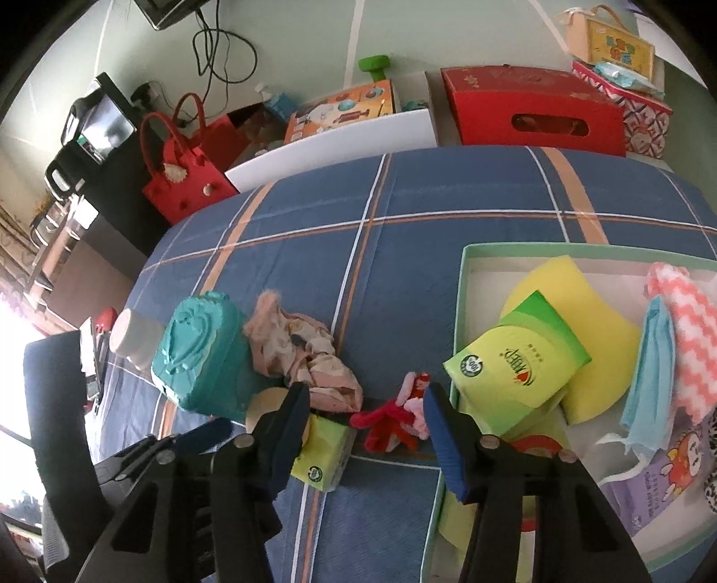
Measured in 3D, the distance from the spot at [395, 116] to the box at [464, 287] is 31.1 centimetres.
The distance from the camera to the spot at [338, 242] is 27.2 centimetres.
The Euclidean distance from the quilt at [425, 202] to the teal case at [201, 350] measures 24.2 centimetres.
